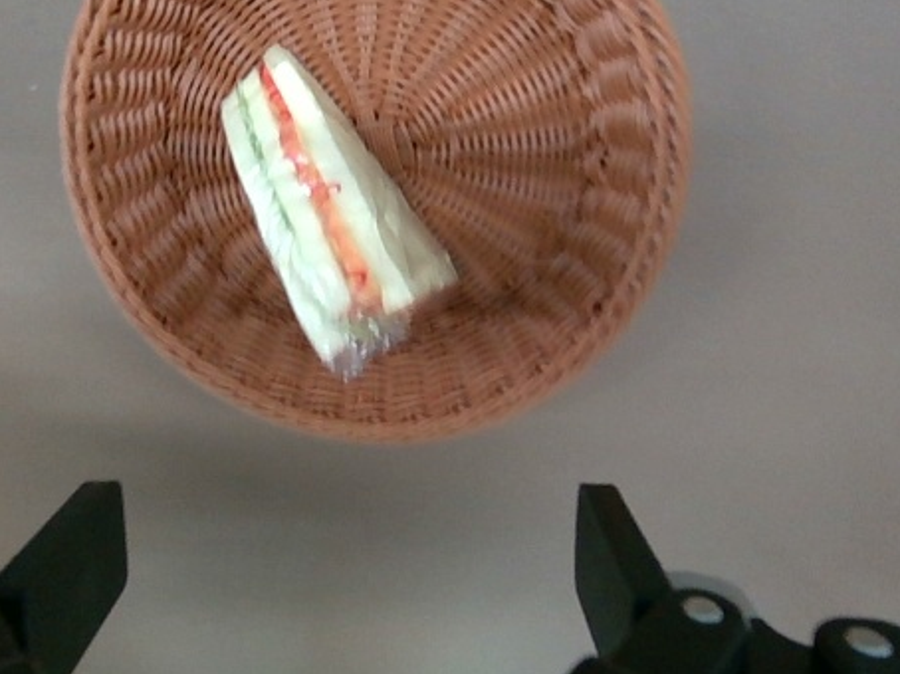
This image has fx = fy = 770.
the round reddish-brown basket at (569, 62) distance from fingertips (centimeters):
27.3
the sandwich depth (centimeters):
32.2
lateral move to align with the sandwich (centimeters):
2.1 left
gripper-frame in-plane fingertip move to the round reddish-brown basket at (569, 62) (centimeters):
9.0 right, 10.6 up
